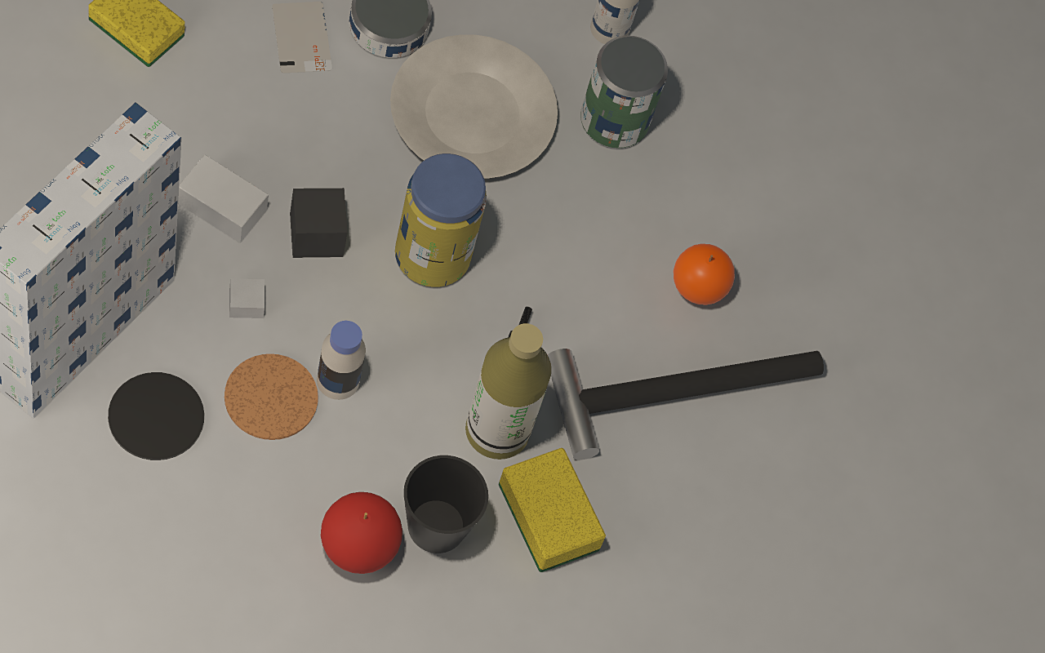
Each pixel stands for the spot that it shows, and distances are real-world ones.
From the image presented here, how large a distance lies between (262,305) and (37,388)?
0.243 meters

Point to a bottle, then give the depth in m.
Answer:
(341, 361), 2.519 m

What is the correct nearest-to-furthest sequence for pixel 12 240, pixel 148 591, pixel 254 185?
1. pixel 12 240
2. pixel 148 591
3. pixel 254 185

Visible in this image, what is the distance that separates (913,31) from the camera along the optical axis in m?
2.887

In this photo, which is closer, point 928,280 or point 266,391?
point 266,391

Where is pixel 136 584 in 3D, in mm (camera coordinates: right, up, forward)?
(-362, -242, 2471)

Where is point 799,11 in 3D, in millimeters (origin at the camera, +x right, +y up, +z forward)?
(303, 344, 2877)

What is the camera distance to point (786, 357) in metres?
2.654

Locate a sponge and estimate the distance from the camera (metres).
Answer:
(551, 509), 2.525 metres

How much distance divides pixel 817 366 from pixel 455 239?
15.49 inches

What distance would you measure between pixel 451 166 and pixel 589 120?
0.788ft

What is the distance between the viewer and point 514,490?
2.529m

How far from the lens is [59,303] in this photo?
238.5cm

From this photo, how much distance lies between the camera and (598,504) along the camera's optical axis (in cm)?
257.6

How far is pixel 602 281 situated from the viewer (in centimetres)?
269.0

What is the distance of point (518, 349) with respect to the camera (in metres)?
2.413

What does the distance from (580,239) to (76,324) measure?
0.544m

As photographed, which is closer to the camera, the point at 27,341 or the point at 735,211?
the point at 27,341

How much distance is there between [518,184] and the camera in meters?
2.727
